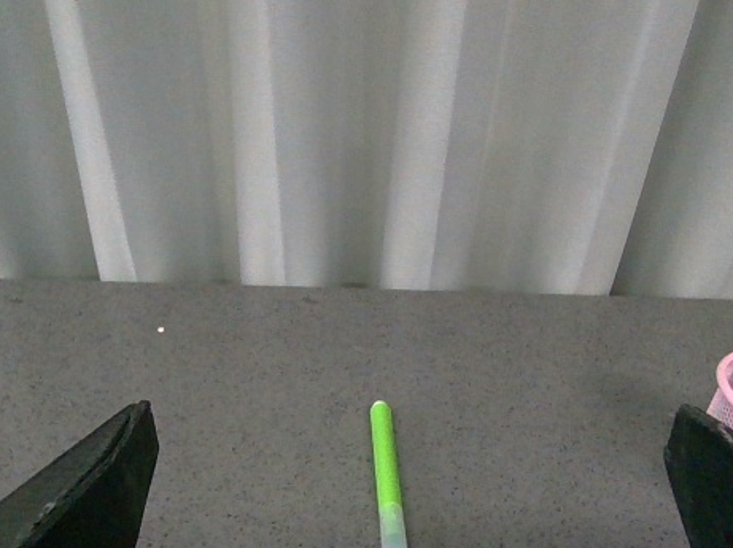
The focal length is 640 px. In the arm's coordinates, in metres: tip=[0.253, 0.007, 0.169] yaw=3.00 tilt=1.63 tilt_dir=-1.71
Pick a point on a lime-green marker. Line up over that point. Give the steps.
Lime-green marker: pixel (385, 455)
Where the gripper would land: below the image
Gap right in the image ≈ 0.025 m
Gap up in the image ≈ 0.266 m
Image right, in the arm's axes = (cos(yaw), sin(yaw)) = (cos(3.00), sin(3.00)) = (-0.990, 0.141)
Image up, in the arm's axes = (-sin(yaw), cos(yaw)) = (-0.141, -0.990)
Move = gap right · image right + gap up · image up = 0.025 · (-0.990, 0.141) + 0.266 · (-0.141, -0.990) = (-0.062, -0.260) m
Goal = tip + move = (0.253, 0.007) + (-0.062, -0.260) = (0.191, -0.253) m
Distance to move = √((-0.062)² + (-0.260)²) = 0.267 m
Lined up before moving (within 0.02 m)? 0.267 ≥ 0.02, so no
